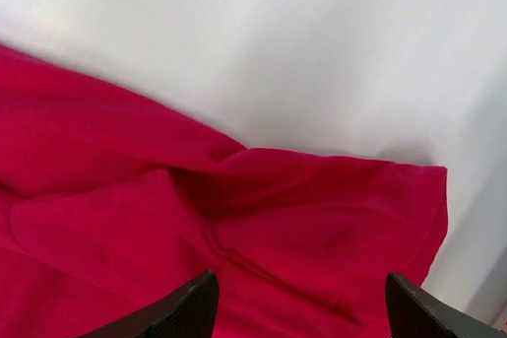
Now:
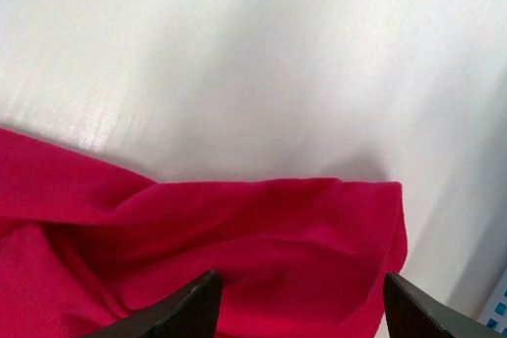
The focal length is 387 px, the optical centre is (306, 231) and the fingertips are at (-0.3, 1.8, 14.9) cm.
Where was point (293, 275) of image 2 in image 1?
[351, 237]
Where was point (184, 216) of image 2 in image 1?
[267, 175]
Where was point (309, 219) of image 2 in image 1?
[368, 190]
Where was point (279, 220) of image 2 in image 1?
[341, 188]
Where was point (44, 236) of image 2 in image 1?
[170, 178]
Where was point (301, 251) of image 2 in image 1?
[361, 216]
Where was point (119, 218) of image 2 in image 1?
[223, 170]
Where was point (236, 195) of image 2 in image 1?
[310, 164]
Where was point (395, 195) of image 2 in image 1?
[441, 177]
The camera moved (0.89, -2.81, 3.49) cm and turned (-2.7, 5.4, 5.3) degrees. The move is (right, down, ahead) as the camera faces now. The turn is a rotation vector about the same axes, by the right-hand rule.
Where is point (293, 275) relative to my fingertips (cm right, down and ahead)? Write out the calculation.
Match in image 1: (351, 237)
Lens distortion: small
Without the rotation = (351, 237) rotated by (2.7, -5.4, -5.3) degrees = (314, 216)
Parallax in y = 216 - 275 = -59 px
Pixels from centre = 216 - 231 = -15 px
Depth = (focal length × move down - pixels from centre × move ahead) / parallax = (387 × (-2.81) - (-15) × 3.49) / (-59) = (-1087.47 - (-52.35)) / (-59) = -1035.12 / (-59) = 17.5 cm
Right of the camera = (x - centre x) × depth / focal length = (293 - 306) × 17.5 / 387 = -0.6 cm
Down from the camera = (y - centre y) × depth / focal length = (275 - 231) × 17.5 / 387 = 2.0 cm
From the fingertips = (right, down, depth) - fingertips = (-0.6, 2.0, 17.5) - (-0.3, 1.8, 14.9) = (-0.3, 0.2, 2.6) cm
Between the fingers? no
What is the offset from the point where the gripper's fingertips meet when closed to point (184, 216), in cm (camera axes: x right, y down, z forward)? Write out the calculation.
Match in image 1: (267, 175)
Lens distortion: small
Without the rotation = (267, 175) rotated by (2.7, -5.4, -5.3) degrees = (223, 161)
Parallax in y = 161 - 216 = -55 px
Pixels from centre = 161 - 231 = -70 px
Depth = (focal length × move down - pixels from centre × move ahead) / parallax = (387 × (-2.81) - (-70) × 3.49) / (-55) = (-1087.47 - (-244.3)) / (-55) = -843.17 / (-55) = 15.3 cm
Right of the camera = (x - centre x) × depth / focal length = (184 - 306) × 15.3 / 387 = -4.8 cm
Down from the camera = (y - centre y) × depth / focal length = (216 - 231) × 15.3 / 387 = -0.6 cm
From the fingertips = (right, down, depth) - fingertips = (-4.8, -0.6, 15.3) - (-0.3, 1.8, 14.9) = (-4.5, -2.4, 0.4) cm
Between the fingers? no
